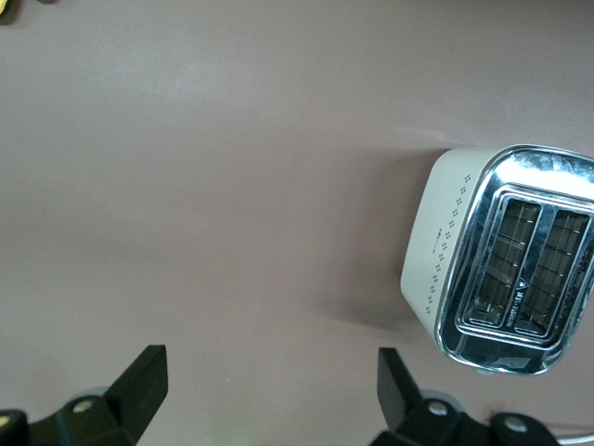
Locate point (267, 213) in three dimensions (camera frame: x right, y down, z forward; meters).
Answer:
(-0.048, -0.017, 0.548)

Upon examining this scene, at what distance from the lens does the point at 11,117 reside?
0.529m

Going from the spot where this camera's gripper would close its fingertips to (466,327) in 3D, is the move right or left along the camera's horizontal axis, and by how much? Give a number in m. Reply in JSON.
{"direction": "right", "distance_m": 0.192}

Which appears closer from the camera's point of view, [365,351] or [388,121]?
[388,121]

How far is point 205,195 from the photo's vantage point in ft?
1.787

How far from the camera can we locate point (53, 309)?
58.4 centimetres

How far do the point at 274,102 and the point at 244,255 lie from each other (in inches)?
9.21

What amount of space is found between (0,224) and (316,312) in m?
0.516

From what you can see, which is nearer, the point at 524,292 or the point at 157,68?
the point at 524,292

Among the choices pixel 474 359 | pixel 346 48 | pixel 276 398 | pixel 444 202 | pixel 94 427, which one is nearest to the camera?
pixel 94 427

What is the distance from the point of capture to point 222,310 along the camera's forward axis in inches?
22.77

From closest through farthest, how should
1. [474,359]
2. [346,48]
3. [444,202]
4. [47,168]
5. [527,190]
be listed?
1. [527,190]
2. [474,359]
3. [444,202]
4. [346,48]
5. [47,168]

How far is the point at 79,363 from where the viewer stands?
1.971 feet

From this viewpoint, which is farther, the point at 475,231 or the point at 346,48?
the point at 346,48

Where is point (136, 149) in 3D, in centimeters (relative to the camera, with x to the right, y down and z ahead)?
(-24.3, -11.3, 53.4)

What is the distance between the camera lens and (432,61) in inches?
19.81

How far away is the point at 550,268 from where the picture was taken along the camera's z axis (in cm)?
39.6

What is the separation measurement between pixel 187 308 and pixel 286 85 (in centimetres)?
37.8

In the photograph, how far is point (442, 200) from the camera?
1.465 ft

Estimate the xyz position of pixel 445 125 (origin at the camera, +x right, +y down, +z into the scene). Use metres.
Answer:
(0.211, -0.143, 0.519)

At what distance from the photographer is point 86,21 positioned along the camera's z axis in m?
0.503

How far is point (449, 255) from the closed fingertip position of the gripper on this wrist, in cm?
28.5

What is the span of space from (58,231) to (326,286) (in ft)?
1.413

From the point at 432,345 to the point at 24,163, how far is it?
0.699 meters

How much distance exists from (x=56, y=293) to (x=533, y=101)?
2.586 feet

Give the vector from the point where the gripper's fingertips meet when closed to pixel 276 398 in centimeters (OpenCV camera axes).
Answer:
(-2.8, 23.4, 44.1)

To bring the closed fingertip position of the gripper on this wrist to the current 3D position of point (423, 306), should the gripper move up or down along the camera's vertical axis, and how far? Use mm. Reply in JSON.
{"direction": "down", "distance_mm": 41}
